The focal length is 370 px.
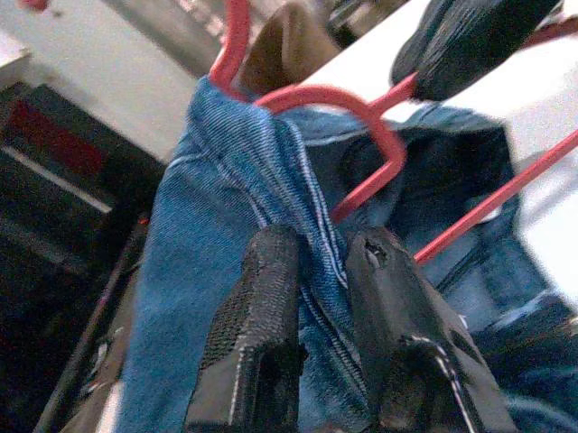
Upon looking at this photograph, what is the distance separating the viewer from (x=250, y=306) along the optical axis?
0.211 ft

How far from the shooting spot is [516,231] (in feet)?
0.680

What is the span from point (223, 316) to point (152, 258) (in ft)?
0.201

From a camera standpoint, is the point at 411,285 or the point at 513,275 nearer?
the point at 411,285

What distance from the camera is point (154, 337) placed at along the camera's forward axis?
11.4 centimetres

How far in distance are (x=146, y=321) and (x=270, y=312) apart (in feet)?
0.225

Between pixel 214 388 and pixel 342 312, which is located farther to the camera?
pixel 342 312

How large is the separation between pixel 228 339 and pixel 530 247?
0.216 metres

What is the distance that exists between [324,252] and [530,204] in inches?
7.75

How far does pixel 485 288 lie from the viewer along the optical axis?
193 millimetres

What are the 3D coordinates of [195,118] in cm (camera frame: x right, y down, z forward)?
(-2.7, -2.7, 9.8)

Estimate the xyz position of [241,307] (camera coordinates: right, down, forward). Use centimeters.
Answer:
(-0.9, 1.6, 6.5)

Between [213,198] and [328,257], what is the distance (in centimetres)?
4.2

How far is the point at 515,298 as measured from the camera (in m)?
0.179

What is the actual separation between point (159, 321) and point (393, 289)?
81 mm

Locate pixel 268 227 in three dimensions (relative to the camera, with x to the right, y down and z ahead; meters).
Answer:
(-0.006, 0.002, 0.093)

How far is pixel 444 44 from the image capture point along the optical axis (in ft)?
0.335

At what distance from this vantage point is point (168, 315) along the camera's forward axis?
0.117 meters

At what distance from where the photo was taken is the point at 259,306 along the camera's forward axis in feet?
0.211

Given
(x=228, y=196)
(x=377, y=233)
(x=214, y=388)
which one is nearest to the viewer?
(x=214, y=388)

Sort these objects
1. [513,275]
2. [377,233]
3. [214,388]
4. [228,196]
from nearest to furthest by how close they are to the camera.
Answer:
[214,388], [377,233], [228,196], [513,275]

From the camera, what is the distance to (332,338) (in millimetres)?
97

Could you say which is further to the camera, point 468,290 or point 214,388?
point 468,290
